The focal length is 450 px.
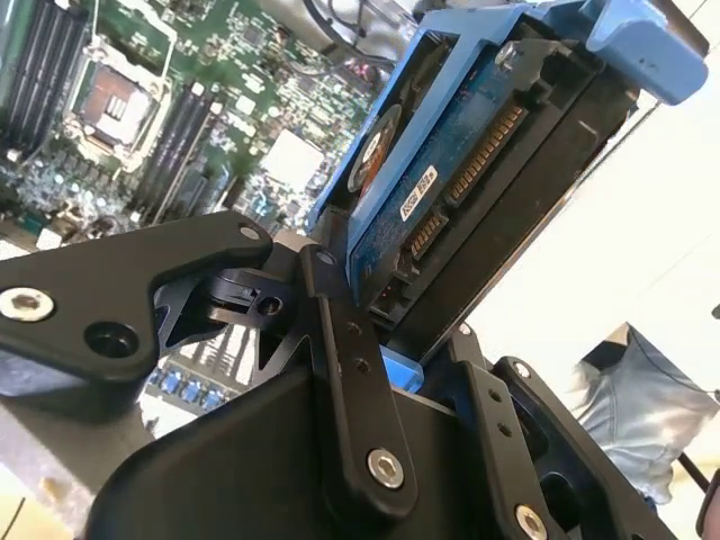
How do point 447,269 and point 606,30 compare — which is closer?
point 606,30

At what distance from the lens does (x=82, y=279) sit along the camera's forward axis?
0.239 ft

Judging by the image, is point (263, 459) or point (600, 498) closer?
point (263, 459)

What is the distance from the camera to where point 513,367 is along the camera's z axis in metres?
0.119

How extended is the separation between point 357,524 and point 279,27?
398 mm

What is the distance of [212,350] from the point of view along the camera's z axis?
455mm

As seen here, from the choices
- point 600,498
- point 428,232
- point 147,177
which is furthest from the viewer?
point 147,177

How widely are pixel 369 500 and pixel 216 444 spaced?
2.3 centimetres

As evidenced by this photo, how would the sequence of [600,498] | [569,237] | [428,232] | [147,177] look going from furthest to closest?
[569,237]
[147,177]
[428,232]
[600,498]

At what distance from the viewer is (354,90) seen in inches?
15.85

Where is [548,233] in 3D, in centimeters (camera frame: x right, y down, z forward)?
(21.5, -3.9, 50.2)

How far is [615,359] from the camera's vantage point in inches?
39.33

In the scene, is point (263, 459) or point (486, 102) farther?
point (486, 102)

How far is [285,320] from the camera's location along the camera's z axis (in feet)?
0.370

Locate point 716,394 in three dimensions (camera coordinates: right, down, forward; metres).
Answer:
(0.657, 0.232, 0.808)

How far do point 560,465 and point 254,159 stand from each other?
391 mm

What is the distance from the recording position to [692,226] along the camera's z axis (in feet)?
1.643

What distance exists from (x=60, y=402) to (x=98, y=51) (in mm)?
415

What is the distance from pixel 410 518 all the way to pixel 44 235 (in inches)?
19.60

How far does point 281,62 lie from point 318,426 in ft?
1.251

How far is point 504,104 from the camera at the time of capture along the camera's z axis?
97 millimetres

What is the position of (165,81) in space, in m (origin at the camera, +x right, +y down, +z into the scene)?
(-0.170, -0.165, 0.393)

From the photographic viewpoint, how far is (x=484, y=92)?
106 mm
